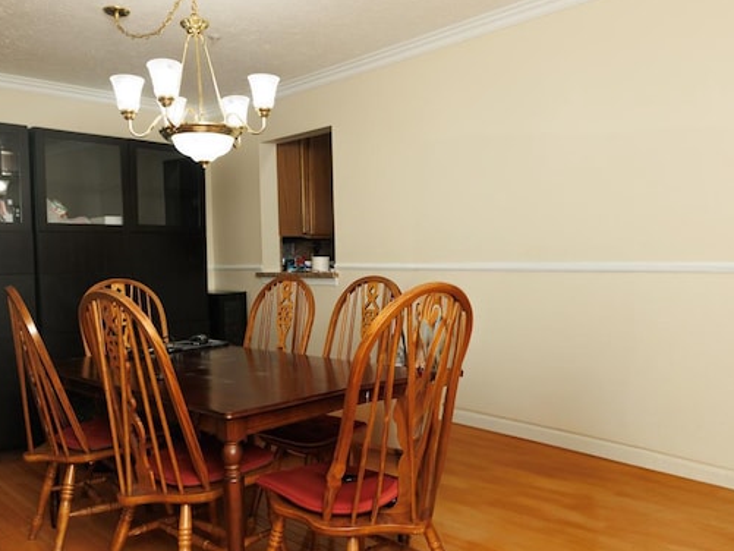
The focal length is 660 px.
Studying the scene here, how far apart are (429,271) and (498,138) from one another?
90cm

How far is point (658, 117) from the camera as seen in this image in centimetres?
300

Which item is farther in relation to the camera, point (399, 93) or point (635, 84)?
point (399, 93)

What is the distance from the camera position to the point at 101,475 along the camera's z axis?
279 centimetres

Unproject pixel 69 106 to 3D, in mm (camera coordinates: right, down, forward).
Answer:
(-2164, -1231, 4878)

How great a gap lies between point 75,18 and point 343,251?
2.12 metres

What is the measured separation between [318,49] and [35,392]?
269 cm

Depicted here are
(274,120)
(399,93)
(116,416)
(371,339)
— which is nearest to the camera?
(371,339)

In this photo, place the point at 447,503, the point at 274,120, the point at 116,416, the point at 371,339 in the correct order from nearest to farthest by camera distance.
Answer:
1. the point at 371,339
2. the point at 116,416
3. the point at 447,503
4. the point at 274,120

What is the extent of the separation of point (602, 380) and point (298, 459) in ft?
5.18

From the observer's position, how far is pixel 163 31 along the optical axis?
371 cm

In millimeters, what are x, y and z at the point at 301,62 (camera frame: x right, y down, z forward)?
(-430, -1393, 4361)

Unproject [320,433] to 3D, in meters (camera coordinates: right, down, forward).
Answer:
(-0.17, 0.59, 2.48)

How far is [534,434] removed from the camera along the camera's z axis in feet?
11.7

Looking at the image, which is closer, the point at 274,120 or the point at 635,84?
the point at 635,84

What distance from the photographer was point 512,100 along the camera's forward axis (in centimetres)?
357

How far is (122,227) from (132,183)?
32 centimetres

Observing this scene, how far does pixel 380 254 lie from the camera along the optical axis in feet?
14.3

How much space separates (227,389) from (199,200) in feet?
9.38

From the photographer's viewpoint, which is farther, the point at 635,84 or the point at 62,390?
the point at 635,84

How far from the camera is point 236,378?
229cm

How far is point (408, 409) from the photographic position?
1.60m

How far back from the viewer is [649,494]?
9.07 ft
